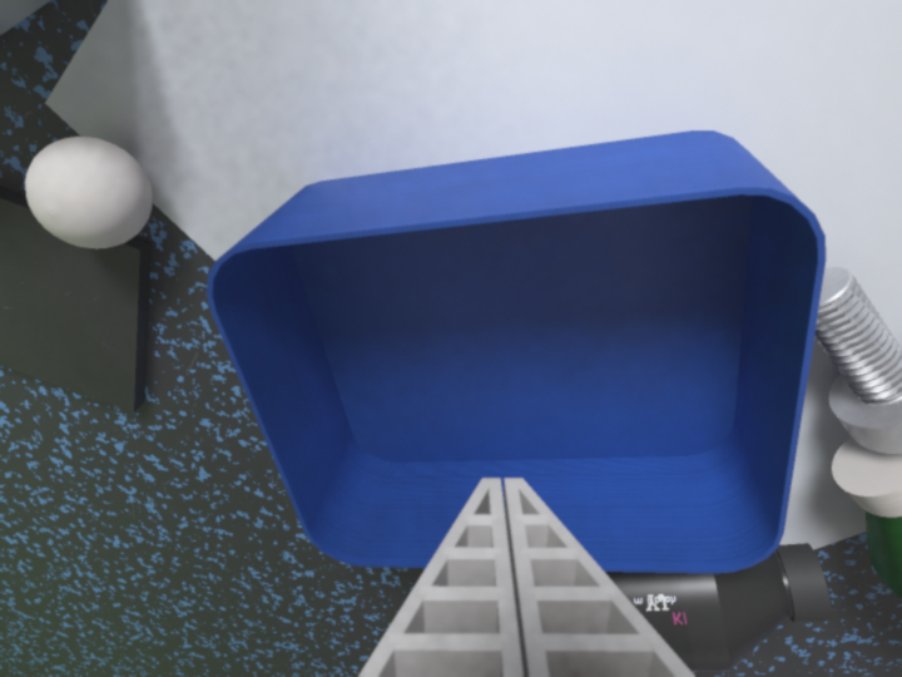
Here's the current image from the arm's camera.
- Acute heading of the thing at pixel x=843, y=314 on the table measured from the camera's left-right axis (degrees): 47
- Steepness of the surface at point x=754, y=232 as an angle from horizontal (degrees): 88
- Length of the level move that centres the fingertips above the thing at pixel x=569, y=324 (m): 0.008
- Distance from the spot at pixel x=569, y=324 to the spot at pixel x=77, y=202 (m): 0.182
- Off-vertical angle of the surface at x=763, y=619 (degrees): 52
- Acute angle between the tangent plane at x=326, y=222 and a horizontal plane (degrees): 90
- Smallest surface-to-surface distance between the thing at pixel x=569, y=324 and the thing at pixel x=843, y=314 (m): 0.008
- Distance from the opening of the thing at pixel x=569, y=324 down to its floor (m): 0.059
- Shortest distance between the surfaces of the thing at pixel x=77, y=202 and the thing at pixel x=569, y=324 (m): 0.046
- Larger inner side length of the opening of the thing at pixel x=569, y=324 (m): 0.170
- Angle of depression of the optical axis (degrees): 57
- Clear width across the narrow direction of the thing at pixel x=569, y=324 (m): 0.138
